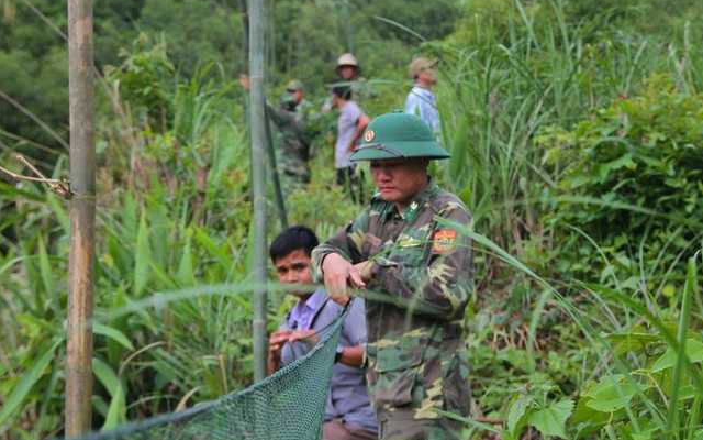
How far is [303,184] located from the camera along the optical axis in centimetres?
681

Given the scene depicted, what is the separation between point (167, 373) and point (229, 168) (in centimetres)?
189

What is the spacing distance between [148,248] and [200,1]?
12.2 meters

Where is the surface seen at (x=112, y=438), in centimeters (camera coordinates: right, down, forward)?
(-23, 21, 83)

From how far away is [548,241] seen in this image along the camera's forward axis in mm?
4255

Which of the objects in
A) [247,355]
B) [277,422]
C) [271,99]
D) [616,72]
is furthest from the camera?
[271,99]

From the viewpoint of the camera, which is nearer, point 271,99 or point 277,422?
point 277,422

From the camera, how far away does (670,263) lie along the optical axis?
3796mm

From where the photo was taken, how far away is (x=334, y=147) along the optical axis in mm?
7559

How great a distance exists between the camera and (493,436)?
358cm

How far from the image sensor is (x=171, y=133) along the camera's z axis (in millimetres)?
5448

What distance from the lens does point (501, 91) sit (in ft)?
14.9

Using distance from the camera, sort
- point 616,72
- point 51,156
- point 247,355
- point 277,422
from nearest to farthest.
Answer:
point 277,422 < point 247,355 < point 616,72 < point 51,156

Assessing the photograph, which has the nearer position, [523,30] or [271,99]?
[523,30]

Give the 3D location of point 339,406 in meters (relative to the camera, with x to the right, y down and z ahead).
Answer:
(-0.04, 0.63, 2.86)

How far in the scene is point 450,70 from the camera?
16.0 ft

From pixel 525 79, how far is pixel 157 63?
2766 millimetres

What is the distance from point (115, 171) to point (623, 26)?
339 cm

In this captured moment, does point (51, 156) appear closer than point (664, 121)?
No

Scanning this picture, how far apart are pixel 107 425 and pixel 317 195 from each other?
2484mm

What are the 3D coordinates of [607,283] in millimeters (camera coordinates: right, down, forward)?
(1110, 273, 3687)

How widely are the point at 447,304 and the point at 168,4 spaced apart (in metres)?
14.4

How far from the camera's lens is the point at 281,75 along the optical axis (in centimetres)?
1402
